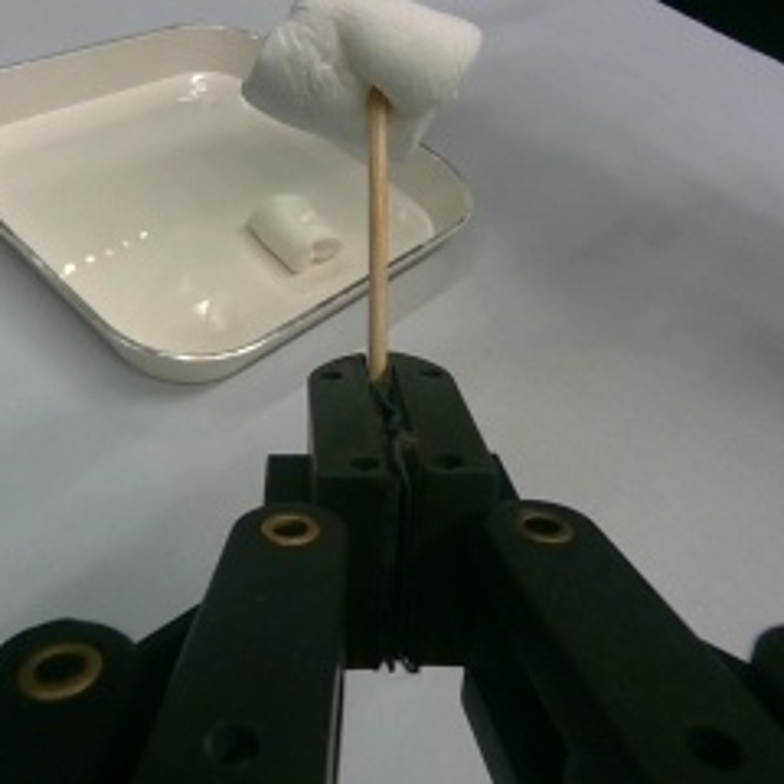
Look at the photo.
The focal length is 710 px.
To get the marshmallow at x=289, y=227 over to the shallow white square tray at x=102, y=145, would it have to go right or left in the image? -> left
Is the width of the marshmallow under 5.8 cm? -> yes
